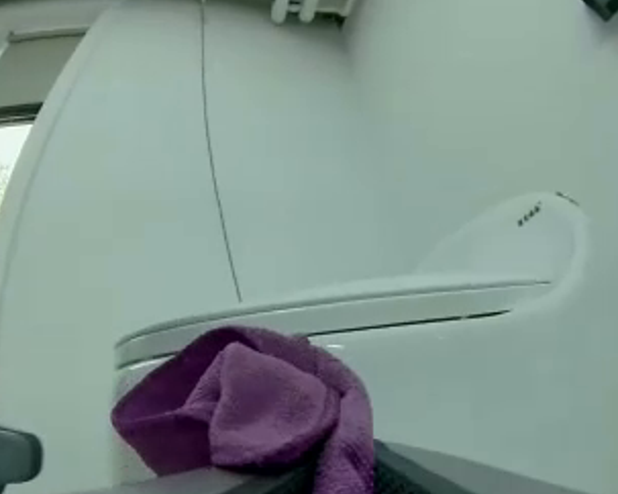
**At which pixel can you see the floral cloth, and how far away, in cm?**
not in the image

**Any toilet in view?**
yes

**Find the purple cloth and give the pixel.**
<268, 429>

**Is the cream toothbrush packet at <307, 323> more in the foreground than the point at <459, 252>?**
not found

